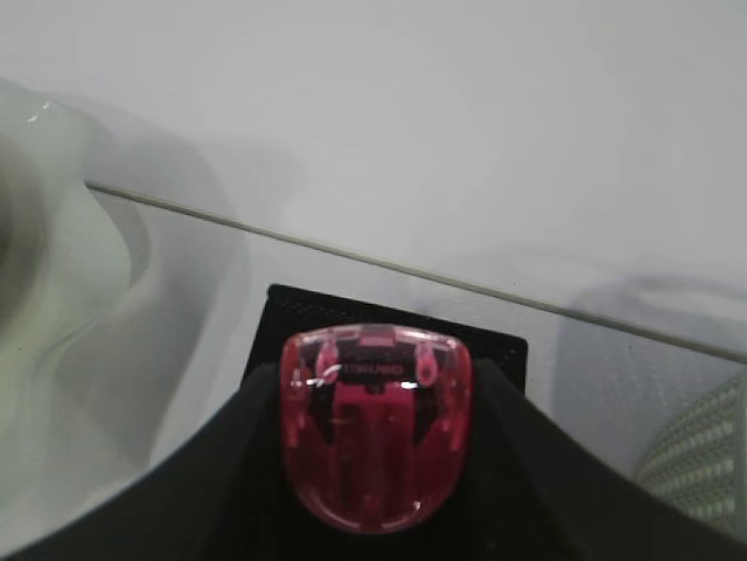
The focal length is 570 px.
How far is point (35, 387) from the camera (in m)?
0.210
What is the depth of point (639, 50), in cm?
37.2
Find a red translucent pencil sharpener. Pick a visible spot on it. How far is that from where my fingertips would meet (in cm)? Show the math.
Where the fingertips would meet: at (370, 378), depth ≈ 12.1 cm
Red translucent pencil sharpener: at (376, 427), depth ≈ 10.3 cm
Ahead = object depth − fingertip depth = 10.3 − 12.1 = -1.8 cm
Right of the fingertips ≈ 0.1 cm
Down from the fingertips ≈ 0.5 cm
Distance = √(ahead² + right² + down²) = √((-1.8)² + 0.1² + 0.5²) = 1.9 cm
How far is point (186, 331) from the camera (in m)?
0.258
